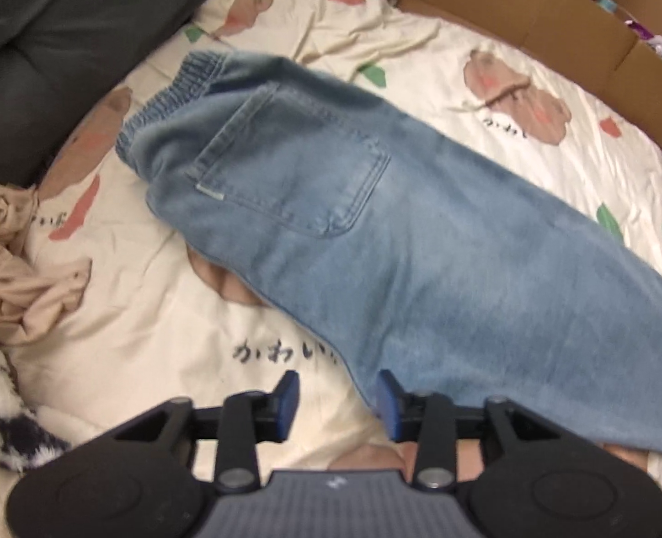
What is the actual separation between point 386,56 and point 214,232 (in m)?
0.389

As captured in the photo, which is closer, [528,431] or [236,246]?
[528,431]

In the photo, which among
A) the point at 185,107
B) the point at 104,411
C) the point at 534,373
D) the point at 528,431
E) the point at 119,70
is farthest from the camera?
the point at 119,70

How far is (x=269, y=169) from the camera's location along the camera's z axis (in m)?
0.309

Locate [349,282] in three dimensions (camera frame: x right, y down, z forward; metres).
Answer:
(0.016, 0.011, 0.282)

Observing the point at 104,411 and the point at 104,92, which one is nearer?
the point at 104,411

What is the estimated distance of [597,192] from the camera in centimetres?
38.5

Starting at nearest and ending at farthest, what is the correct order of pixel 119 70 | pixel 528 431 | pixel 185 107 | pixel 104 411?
1. pixel 528 431
2. pixel 104 411
3. pixel 185 107
4. pixel 119 70

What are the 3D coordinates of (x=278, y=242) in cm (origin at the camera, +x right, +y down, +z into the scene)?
(-4.5, -2.3, 28.6)

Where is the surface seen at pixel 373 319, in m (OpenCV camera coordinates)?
(0.035, 0.041, 0.272)

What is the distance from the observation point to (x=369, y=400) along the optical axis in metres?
0.244

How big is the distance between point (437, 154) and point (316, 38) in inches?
11.31

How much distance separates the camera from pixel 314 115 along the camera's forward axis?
0.328 m

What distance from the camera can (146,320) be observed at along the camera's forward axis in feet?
0.868

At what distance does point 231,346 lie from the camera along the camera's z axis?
0.262m

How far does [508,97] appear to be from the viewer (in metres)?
0.435

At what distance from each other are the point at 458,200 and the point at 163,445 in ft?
1.091

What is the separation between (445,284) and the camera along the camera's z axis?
292 mm

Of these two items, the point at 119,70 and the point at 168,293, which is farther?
the point at 119,70

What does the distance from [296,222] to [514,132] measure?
1.143 ft

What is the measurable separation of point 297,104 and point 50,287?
1.052ft

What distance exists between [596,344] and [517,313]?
12.0 centimetres

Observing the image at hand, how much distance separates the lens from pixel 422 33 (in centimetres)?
47.4
